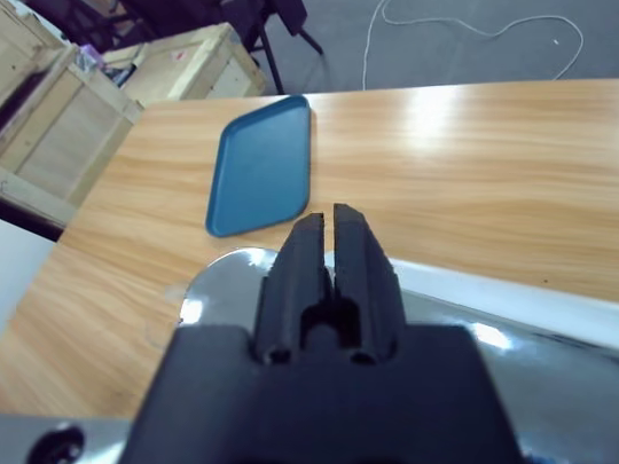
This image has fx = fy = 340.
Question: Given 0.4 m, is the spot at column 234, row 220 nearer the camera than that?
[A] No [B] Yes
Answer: A

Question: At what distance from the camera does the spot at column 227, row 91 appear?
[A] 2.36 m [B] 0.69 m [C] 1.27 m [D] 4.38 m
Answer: C

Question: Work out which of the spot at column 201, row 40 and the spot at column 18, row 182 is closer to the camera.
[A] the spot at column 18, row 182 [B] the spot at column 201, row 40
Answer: A

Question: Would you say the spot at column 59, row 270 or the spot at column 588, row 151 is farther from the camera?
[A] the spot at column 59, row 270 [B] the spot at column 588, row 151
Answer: A

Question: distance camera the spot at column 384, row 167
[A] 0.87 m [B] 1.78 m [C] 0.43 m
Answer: C

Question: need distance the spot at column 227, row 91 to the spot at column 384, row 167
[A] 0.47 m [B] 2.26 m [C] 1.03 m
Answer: C

